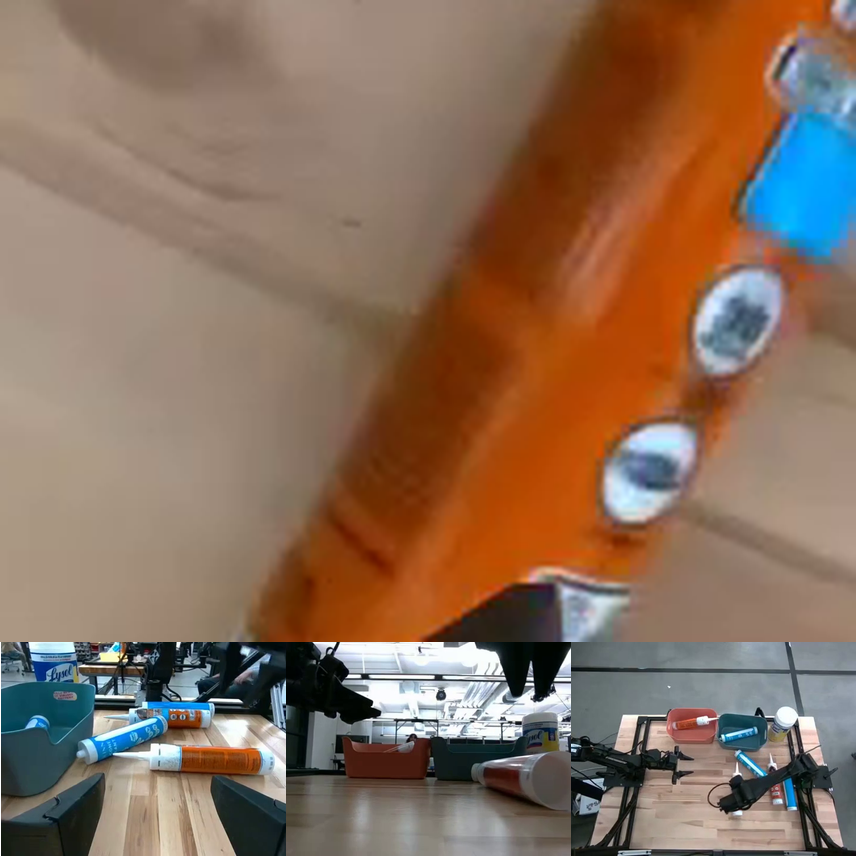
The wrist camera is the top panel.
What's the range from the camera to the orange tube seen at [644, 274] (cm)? 18.2 cm, roughly.
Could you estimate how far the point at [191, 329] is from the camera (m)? It's roughly 0.234 m from the lens.
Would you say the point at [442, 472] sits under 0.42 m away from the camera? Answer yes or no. Yes.
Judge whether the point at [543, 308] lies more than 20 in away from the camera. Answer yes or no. No.
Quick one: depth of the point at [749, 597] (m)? Approximately 0.234 m.
